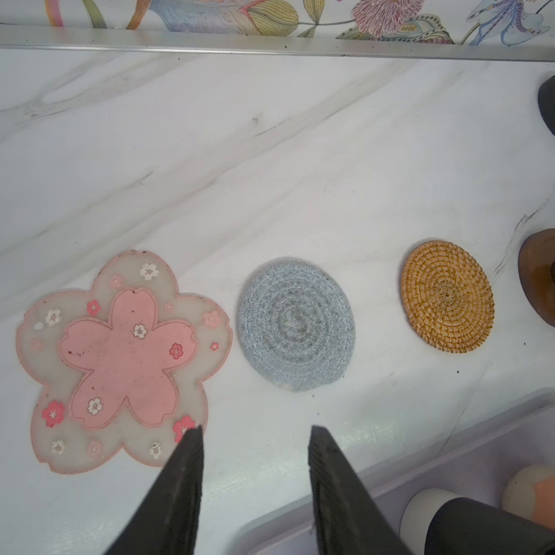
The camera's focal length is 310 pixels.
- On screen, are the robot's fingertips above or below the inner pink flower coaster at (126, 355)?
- below
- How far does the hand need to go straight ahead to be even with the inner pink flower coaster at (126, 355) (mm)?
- 122 millimetres
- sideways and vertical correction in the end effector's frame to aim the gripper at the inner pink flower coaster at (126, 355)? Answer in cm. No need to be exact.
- 10 centimetres to the left and 7 centimetres down
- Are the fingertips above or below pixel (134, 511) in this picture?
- above
